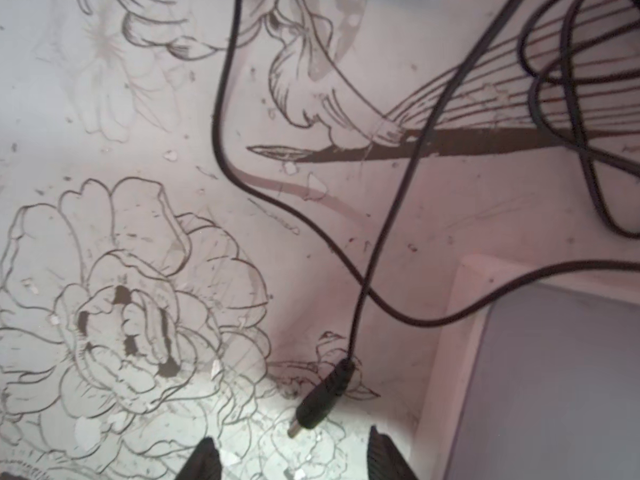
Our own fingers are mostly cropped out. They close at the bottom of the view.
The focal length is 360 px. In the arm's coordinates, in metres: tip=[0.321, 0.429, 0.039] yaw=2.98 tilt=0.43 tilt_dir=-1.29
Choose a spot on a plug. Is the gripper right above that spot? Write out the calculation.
Plug: pixel (319, 403)
Where the gripper would land: (301, 417)
Offset right in the picture ≈ 0.006 m
Offset up in the picture ≈ 0.005 m
Picture right, in the arm's axes = (cos(yaw), sin(yaw)) = (cos(2.98), sin(2.98)) = (-0.987, 0.161)
Picture up, in the arm's axes = (-sin(yaw), cos(yaw)) = (-0.161, -0.987)
Move = offset right · picture right + offset up · picture up = 0.006 · (-0.987, 0.161) + 0.005 · (-0.161, -0.987) = (-0.007, -0.004) m
Goal = tip + move = (0.321, 0.429) + (-0.007, -0.004) = (0.314, 0.425) m
Distance to move = √((-0.007)² + (-0.004)²) = 0.008 m
Lined up (within 0.02 m)? 0.008 < 0.02, so yes
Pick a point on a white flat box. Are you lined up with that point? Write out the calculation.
White flat box: pixel (622, 411)
Where the gripper would land: (301, 417)
Offset right in the picture ≈ 0.077 m
Offset up in the picture ≈ 0.017 m
Picture right, in the arm's axes = (cos(yaw), sin(yaw)) = (cos(2.98), sin(2.98)) = (-0.987, 0.161)
Picture up, in the arm's axes = (-sin(yaw), cos(yaw)) = (-0.161, -0.987)
Move = offset right · picture right + offset up · picture up = 0.077 · (-0.987, 0.161) + 0.017 · (-0.161, -0.987) = (-0.079, -0.004) m
Goal = tip + move = (0.321, 0.429) + (-0.079, -0.004) = (0.242, 0.425) m
Distance to move = √((-0.079)² + (-0.004)²) = 0.079 m
Lined up (within 0.02 m)? 0.079 ≥ 0.02, so no
